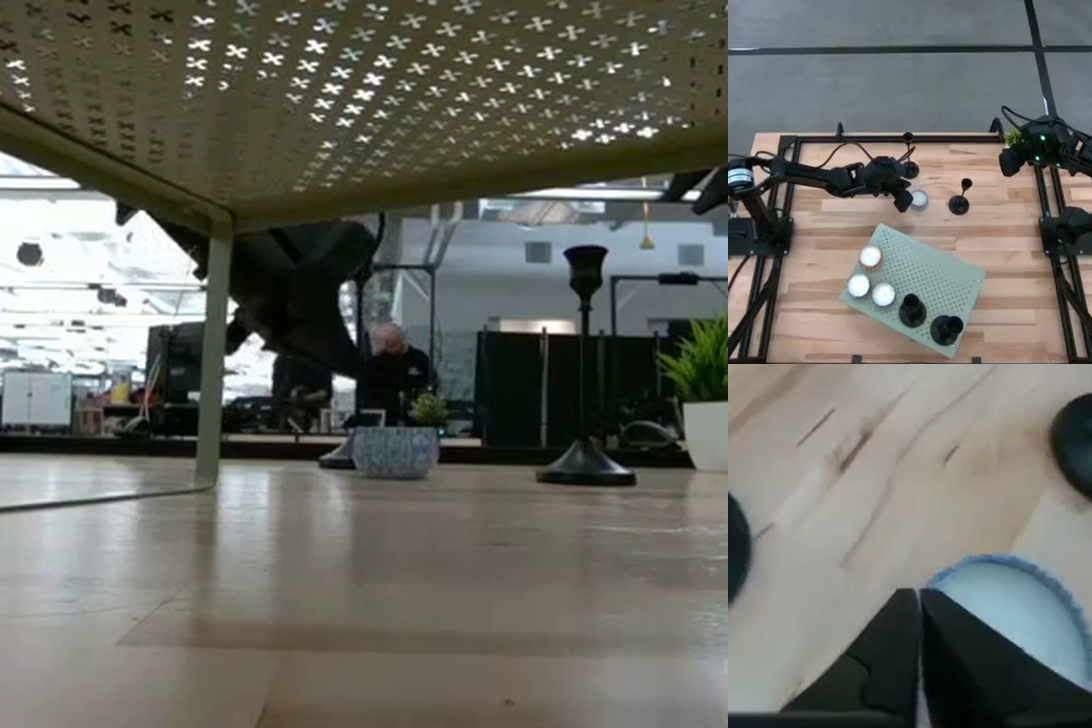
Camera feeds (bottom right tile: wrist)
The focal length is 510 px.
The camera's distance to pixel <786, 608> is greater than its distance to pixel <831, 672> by 13.2 centimeters.
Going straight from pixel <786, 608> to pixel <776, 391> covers 11.2 centimeters.
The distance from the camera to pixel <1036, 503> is 24.2 centimeters.
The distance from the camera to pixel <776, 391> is 24.3 centimeters.
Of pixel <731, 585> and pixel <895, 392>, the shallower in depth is pixel <731, 585>.
